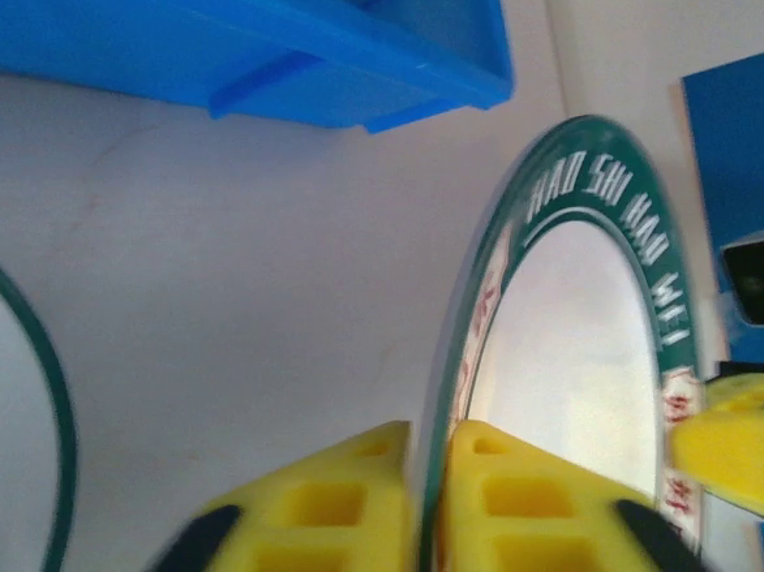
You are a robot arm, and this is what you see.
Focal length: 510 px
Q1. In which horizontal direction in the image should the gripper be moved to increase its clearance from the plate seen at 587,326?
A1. Left

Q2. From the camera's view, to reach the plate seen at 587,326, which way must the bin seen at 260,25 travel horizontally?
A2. Right

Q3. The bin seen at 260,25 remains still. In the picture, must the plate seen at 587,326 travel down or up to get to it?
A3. Up

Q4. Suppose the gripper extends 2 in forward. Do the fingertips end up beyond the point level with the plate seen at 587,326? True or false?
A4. False

